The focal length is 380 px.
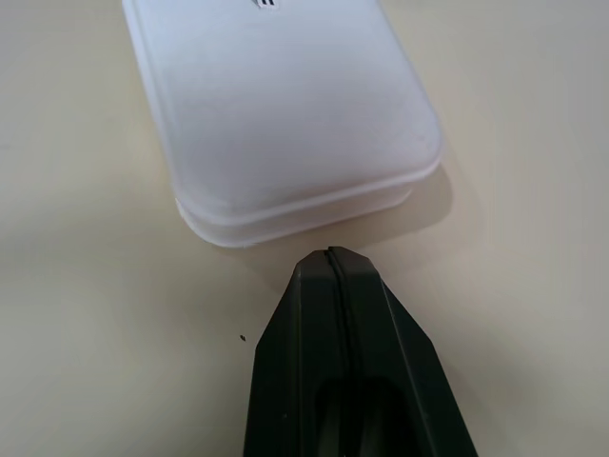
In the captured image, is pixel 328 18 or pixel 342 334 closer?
pixel 342 334

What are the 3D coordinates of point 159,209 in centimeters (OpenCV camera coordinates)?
(-3.9, -0.6, 10.4)

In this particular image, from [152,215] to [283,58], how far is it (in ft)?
0.182

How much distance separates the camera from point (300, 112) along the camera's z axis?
0.305 ft

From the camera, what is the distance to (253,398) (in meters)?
0.057

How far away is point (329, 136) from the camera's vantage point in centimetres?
9.2

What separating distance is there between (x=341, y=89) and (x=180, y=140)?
0.043 meters

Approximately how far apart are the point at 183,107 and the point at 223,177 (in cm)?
2.2

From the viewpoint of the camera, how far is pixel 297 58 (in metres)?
0.099

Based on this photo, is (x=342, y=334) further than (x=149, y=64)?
No

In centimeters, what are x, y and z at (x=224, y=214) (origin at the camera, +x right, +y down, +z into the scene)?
(-1.7, -0.3, 8.4)

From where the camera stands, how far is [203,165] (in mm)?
85

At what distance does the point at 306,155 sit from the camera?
89 millimetres

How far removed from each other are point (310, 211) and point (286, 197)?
0.036ft

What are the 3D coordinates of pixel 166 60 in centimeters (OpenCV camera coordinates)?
(-3.7, -4.7, 10.3)

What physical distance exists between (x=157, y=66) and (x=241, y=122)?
34 millimetres

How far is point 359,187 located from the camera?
0.091 meters

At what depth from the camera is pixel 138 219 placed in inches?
4.04

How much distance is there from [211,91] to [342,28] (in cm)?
4.3

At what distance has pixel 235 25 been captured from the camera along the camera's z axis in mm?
106

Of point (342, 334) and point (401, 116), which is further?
point (401, 116)
